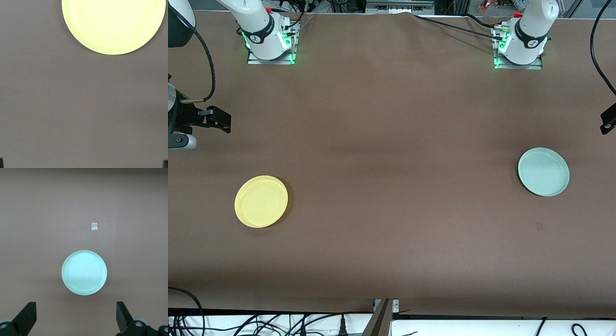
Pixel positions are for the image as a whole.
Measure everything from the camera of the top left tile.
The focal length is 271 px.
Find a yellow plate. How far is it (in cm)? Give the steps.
Location: (113, 1)
Opposite edges: (61, 1), (165, 1)
Size in the image = 165 - 61 = 104 px
True size ~ 18.7 cm
Distance from the camera = focal length * true size / size in the image = 271 * 18.7 / 104 = 48.7 cm
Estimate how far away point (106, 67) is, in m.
0.522
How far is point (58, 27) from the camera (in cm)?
50.8
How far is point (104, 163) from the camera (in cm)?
55.7
